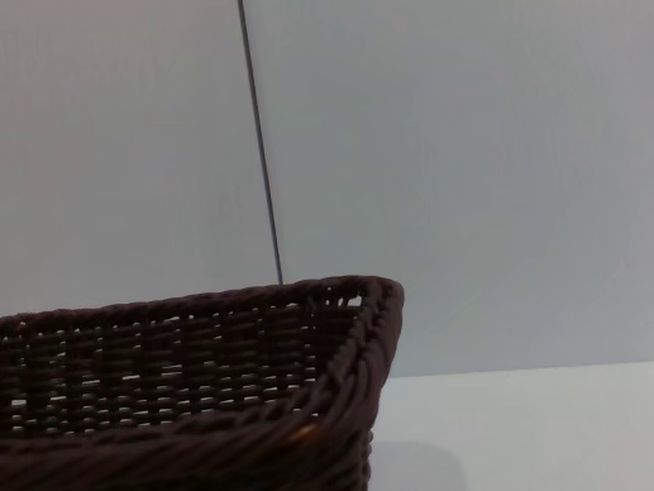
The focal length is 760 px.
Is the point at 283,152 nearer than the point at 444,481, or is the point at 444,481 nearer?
the point at 444,481

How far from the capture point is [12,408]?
39.4cm

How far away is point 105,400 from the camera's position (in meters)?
0.387

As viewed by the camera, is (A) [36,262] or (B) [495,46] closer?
(B) [495,46]

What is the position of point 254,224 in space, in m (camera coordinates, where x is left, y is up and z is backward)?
(0.054, 0.016, -0.569)

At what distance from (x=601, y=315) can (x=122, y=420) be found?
1.097ft

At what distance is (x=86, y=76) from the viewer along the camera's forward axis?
22.39 inches

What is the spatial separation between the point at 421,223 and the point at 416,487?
20.3 cm

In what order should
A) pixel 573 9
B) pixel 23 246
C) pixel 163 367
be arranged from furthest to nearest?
1. pixel 23 246
2. pixel 573 9
3. pixel 163 367

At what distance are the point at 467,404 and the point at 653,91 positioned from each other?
23.8cm

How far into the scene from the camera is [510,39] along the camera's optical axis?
1.676 ft

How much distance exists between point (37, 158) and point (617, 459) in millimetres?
452

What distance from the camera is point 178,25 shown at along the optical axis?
0.550 meters

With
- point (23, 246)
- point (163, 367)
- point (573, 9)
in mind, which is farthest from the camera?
point (23, 246)

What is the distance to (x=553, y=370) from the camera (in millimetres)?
549

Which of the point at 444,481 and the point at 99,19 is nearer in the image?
the point at 444,481

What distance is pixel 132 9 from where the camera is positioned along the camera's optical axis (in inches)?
21.78

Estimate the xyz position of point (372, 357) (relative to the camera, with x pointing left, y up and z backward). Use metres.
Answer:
(-0.013, -0.033, -0.224)

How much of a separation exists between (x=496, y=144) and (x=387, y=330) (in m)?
0.300

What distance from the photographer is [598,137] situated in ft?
1.686

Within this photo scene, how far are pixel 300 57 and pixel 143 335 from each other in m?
0.245

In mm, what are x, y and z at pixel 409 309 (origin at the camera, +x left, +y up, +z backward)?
(-61, -47, -565)

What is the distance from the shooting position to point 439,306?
560mm
